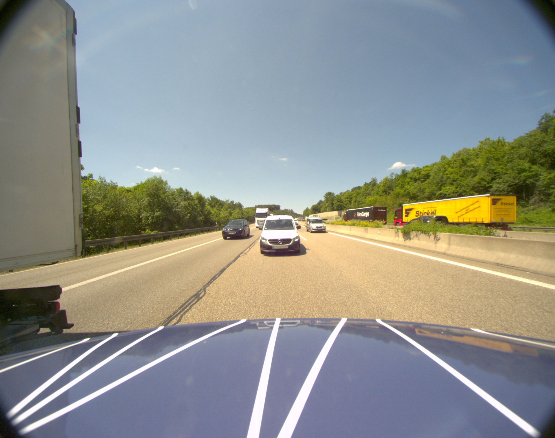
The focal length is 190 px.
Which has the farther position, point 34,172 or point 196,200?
point 196,200

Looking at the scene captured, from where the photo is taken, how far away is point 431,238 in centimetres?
846

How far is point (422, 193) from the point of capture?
47.2 meters

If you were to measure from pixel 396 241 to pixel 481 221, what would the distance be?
1763cm

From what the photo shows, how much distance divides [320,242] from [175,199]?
25744mm

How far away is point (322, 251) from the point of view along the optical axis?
982 cm

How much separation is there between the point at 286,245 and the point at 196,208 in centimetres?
3362

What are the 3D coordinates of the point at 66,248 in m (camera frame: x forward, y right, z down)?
(2.06, -2.24, 0.29)

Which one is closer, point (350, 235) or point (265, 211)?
point (350, 235)

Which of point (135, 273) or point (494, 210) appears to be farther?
point (494, 210)

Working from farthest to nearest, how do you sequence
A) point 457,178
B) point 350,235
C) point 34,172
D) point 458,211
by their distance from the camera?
1. point 457,178
2. point 458,211
3. point 350,235
4. point 34,172

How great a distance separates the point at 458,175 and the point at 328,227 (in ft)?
103

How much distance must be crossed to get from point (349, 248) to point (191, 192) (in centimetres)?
3368

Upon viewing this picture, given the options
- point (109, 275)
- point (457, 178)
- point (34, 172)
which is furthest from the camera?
point (457, 178)

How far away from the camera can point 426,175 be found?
57647 mm

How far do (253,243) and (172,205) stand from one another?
18.8 metres

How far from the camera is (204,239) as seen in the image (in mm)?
17981

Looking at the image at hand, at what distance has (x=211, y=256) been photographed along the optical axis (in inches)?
363

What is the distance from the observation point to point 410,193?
5464cm

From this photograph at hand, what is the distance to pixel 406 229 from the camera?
10.00 m

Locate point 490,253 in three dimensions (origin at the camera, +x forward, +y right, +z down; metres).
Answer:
(6.11, 6.66, 1.02)

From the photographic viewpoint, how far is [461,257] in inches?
273

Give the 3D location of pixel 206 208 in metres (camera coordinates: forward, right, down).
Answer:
(45.15, -16.70, -3.01)
